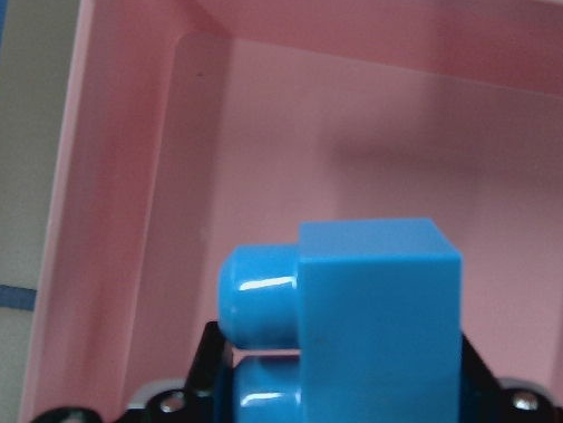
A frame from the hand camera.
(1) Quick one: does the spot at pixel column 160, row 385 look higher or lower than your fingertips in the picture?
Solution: Lower
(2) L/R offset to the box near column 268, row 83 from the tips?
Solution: Left: 2.7 cm
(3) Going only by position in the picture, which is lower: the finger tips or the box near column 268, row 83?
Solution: The finger tips
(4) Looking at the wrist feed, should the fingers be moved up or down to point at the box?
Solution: Up
